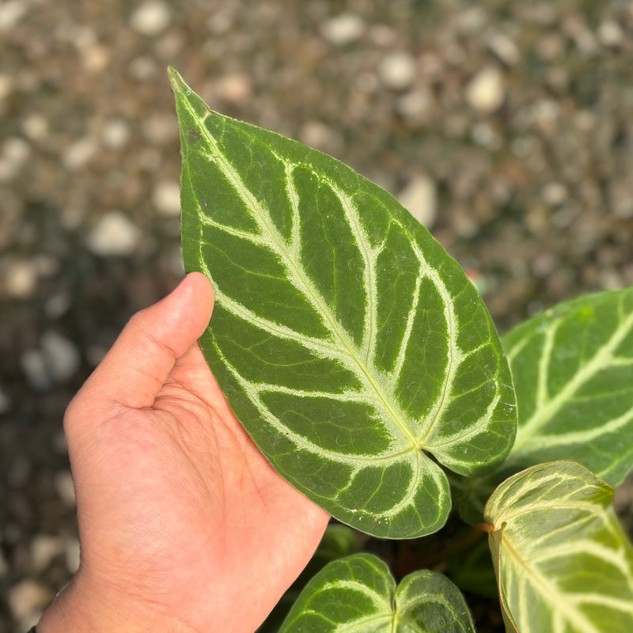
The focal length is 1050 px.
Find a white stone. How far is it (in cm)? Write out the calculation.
Position in the image: (114, 236)
Edge pixels: (86, 241), (139, 230)
Span in pixels = √((139 - 86)² + (241 - 230)²) = 54 px
True span ≈ 3.1 cm
Distance from the camera = focal length · true span / span in pixels = 1050 · 3.1 / 54 = 60.3 cm
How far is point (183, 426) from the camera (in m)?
0.410
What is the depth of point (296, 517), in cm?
43.0
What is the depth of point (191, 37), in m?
0.640
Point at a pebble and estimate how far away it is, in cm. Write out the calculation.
Position in the image: (51, 361)
Edge pixels: (28, 380), (73, 343)
Span in pixels = √((73 - 28)² + (380 - 343)²) = 58 px
True span ≈ 3.2 cm
Distance from the camera = focal length · true span / span in pixels = 1050 · 3.2 / 58 = 57.9 cm
